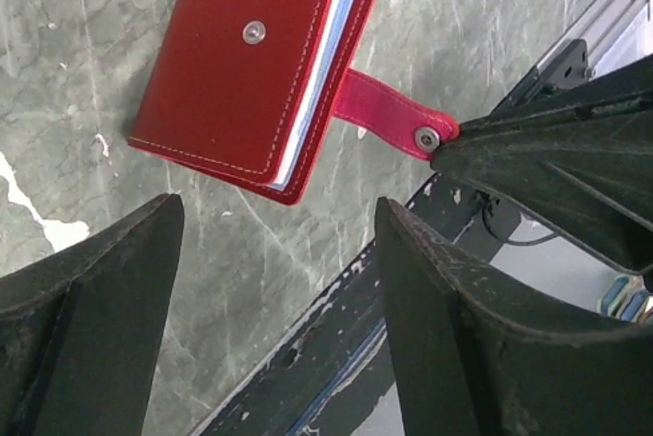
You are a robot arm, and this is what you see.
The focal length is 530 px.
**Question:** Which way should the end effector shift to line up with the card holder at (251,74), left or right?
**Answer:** left

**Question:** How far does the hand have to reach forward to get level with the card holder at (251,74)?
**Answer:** about 59 mm

